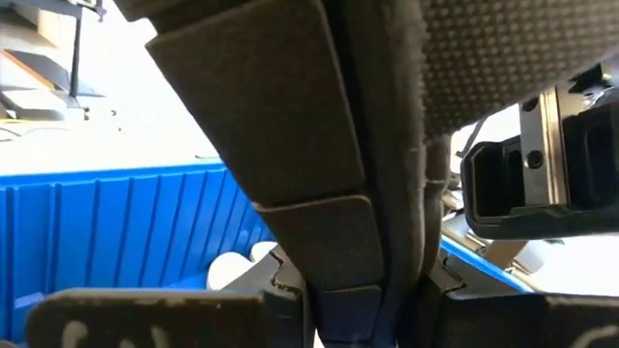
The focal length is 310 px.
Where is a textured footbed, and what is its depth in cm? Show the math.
Location: (512, 58)
Edges: (425, 69), (584, 69)
Apparent size = 584 - 425 = 159 px
Physical size ≈ 2.3 cm
Distance from the camera = focal length × physical size / apparent size = 310 × 2.3 / 159 = 4.5 cm
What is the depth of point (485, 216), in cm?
14.9
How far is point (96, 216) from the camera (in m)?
0.31
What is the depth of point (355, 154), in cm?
5.0
